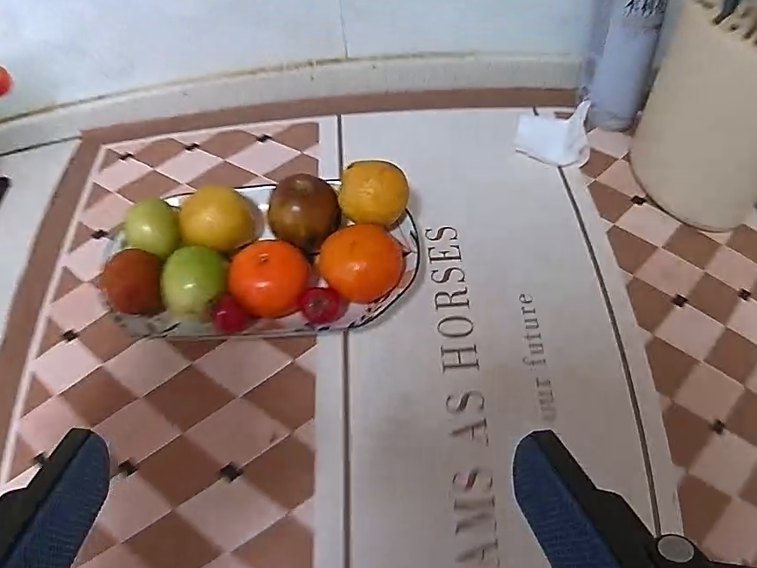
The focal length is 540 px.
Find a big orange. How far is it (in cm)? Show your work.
Position in the image: (363, 263)
Opposite edges: (333, 234), (391, 291)
Size in the image = √((391 − 333)² + (291 − 234)²) = 81 px
True size ≈ 6.2 cm
Distance from the camera = focal length × true size / size in the image = 540 × 6.2 / 81 = 41.3 cm
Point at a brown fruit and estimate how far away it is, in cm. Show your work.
Position in the image: (131, 274)
Opposite edges: (130, 249), (130, 314)
Size in the image = 314 − 249 = 65 px
True size ≈ 5.4 cm
Distance from the camera = focal length × true size / size in the image = 540 × 5.4 / 65 = 44.9 cm
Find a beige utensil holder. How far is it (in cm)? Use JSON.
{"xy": [720, 117], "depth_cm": 34.6}
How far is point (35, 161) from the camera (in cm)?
63.4
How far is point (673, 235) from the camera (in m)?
0.440
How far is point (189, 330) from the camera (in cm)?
43.6
